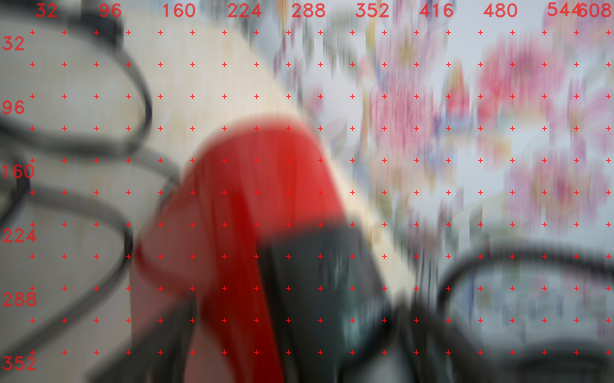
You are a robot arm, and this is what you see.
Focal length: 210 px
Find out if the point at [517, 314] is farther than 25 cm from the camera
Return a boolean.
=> True
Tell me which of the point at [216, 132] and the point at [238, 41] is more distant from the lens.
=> The point at [238, 41]
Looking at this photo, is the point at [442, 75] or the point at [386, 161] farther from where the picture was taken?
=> The point at [386, 161]
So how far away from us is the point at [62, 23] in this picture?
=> 25.6 cm
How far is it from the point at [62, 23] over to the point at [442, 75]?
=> 58.5 cm
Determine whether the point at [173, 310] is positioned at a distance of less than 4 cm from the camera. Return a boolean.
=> False
